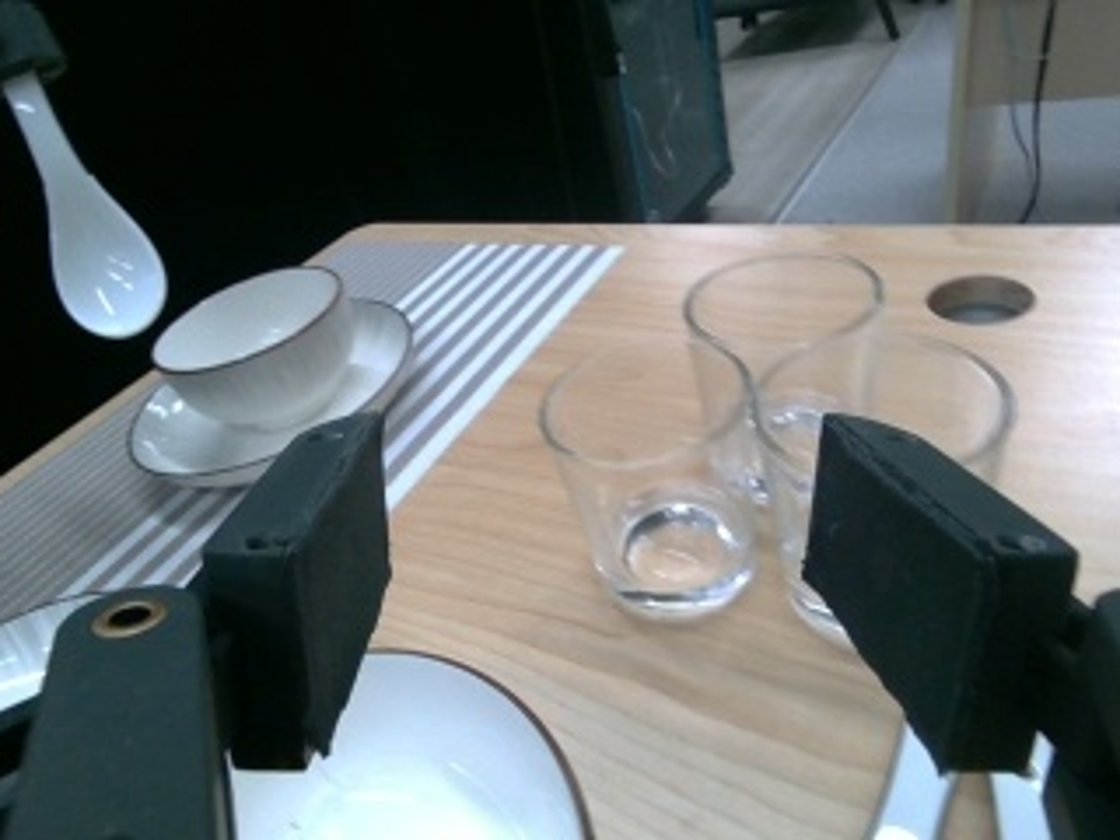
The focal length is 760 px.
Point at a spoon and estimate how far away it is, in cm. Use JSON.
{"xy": [103, 253], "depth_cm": 31.5}
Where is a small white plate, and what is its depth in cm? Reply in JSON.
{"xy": [197, 449], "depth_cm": 45.8}
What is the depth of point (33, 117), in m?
0.299
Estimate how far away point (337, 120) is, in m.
1.488
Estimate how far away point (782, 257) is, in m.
0.319
